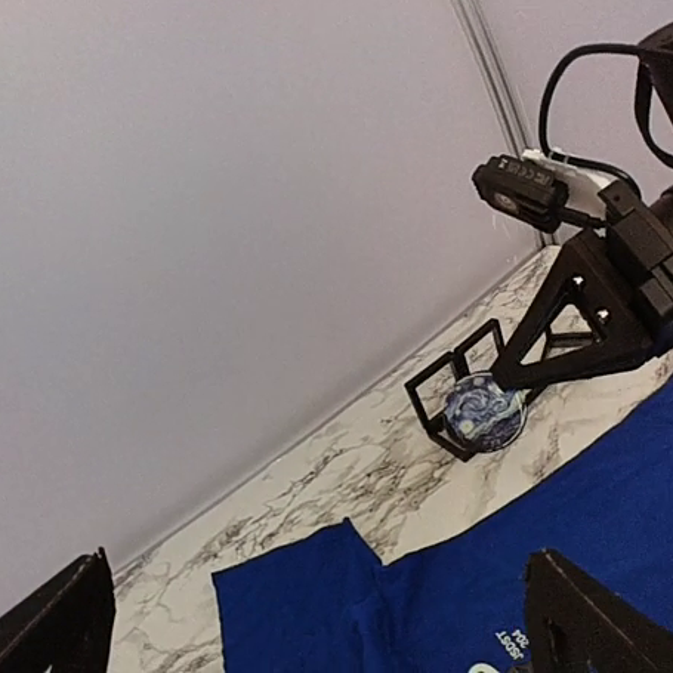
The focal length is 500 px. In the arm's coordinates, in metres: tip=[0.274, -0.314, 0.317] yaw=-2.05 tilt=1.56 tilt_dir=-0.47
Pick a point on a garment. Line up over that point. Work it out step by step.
Garment: at (663, 509)
Going straight down, the gripper lands: below the picture
Gap right in the picture ≈ 0.197 m
Gap up in the picture ≈ 0.174 m
Picture right, in the arm's axes = (cos(yaw), sin(yaw)) = (cos(-2.05), sin(-2.05)) = (-0.461, -0.887)
Picture up, in the arm's axes = (-sin(yaw), cos(yaw)) = (0.887, -0.461)
Move = gap right × picture right + gap up × picture up = 0.197 × (-0.461, -0.887) + 0.174 × (0.887, -0.461) = (0.064, -0.255) m
Target = tip + move = (0.274, -0.314) + (0.064, -0.255) = (0.338, -0.569) m
Length of the move = √(0.064² + (-0.255)²) = 0.263 m
Lined up before moving (within 0.02 m)? 0.263 ≥ 0.02, so no
